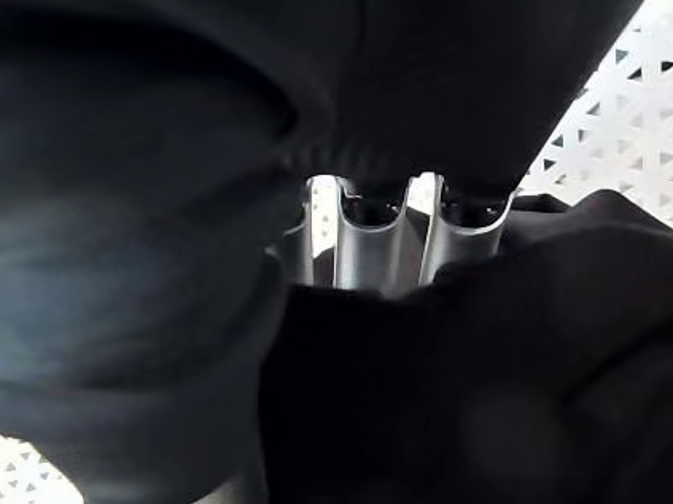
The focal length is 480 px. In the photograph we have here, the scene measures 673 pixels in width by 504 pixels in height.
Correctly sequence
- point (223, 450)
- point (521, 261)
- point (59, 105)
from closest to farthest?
point (59, 105)
point (223, 450)
point (521, 261)

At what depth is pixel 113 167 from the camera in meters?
0.048

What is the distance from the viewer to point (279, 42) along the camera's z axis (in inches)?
2.08

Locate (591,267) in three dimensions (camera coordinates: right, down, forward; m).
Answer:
(0.053, 0.003, 0.099)

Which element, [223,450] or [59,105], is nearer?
[59,105]

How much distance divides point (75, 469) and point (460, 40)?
0.076 metres

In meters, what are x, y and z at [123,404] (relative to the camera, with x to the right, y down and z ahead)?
(-0.027, 0.020, 0.060)

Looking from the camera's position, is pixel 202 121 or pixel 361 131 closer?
pixel 202 121

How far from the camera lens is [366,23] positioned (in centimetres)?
5.9

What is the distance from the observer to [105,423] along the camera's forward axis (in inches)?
2.37

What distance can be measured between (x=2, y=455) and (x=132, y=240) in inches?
9.57

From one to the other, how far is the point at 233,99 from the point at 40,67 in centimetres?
1.7

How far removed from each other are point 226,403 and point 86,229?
0.101 feet

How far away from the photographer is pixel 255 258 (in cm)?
6.3

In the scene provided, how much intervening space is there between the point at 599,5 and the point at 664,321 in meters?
0.071

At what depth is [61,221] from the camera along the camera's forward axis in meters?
0.048

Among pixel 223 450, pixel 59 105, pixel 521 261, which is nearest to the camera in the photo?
pixel 59 105

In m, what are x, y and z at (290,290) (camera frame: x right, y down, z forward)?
(-0.009, 0.008, 0.096)

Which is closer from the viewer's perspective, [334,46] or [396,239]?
[334,46]

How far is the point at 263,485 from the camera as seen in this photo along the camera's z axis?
0.077 metres

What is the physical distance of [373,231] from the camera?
125mm

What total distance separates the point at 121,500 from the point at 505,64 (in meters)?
0.082

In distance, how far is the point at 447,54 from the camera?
0.218ft
